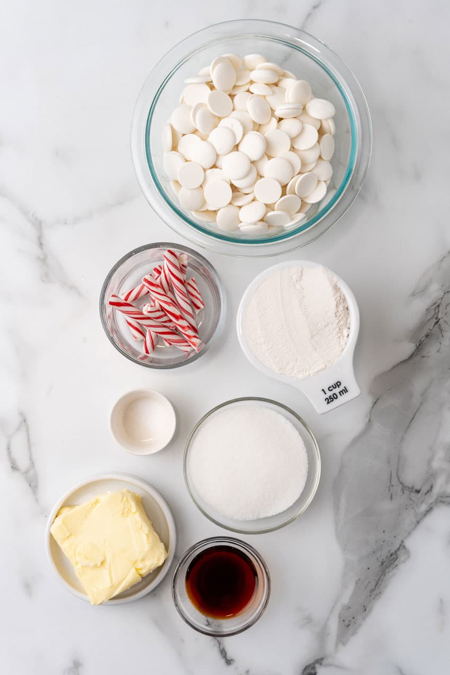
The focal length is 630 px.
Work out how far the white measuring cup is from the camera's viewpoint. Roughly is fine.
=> approximately 47 cm
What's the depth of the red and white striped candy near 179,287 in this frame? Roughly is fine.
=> approximately 48 cm
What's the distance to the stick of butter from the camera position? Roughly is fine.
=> approximately 49 cm
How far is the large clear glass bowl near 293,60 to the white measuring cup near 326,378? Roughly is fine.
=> approximately 25 cm
